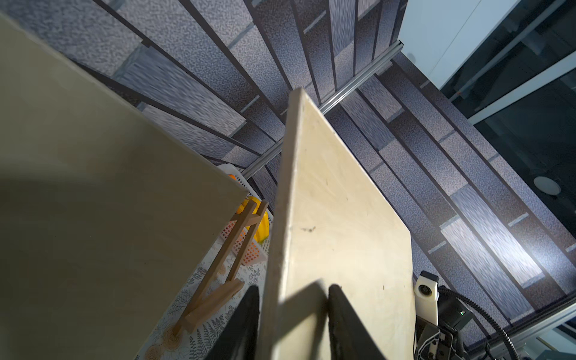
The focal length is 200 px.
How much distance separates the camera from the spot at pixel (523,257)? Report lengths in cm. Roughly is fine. 68 centimetres
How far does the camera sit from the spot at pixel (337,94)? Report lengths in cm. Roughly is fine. 89 centimetres
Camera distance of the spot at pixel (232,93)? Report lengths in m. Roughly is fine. 0.53 metres
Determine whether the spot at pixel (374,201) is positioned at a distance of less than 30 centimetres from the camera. yes
